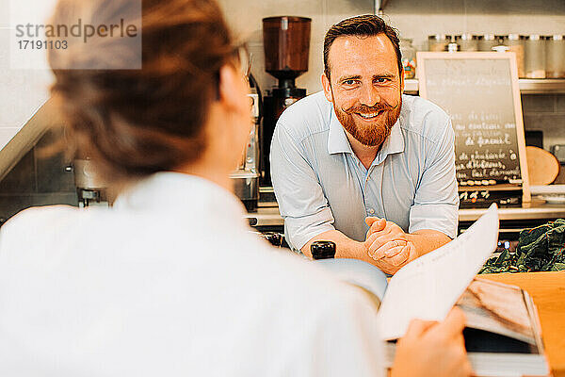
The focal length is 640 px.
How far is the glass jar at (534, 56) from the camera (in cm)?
315.6
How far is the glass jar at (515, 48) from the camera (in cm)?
314.3
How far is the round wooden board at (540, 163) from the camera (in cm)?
323.4
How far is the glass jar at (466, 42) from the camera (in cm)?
315.2
